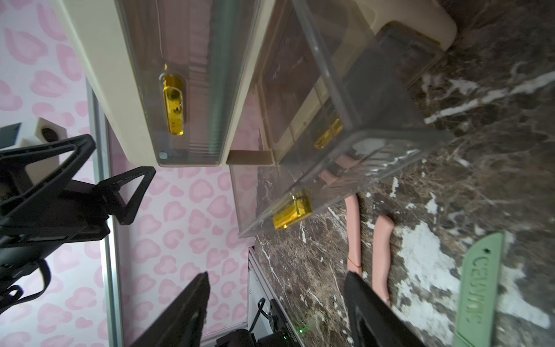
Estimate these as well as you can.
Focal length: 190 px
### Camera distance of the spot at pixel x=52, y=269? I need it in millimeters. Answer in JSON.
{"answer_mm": 488}

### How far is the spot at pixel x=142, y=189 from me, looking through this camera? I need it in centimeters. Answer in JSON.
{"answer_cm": 25.4}

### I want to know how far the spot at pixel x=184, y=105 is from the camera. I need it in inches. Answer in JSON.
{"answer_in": 6.1}

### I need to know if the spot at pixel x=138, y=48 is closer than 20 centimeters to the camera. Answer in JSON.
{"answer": true}

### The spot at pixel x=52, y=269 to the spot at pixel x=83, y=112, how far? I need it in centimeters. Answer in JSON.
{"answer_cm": 37.9}

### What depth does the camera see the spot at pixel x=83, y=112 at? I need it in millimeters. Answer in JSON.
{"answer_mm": 460}

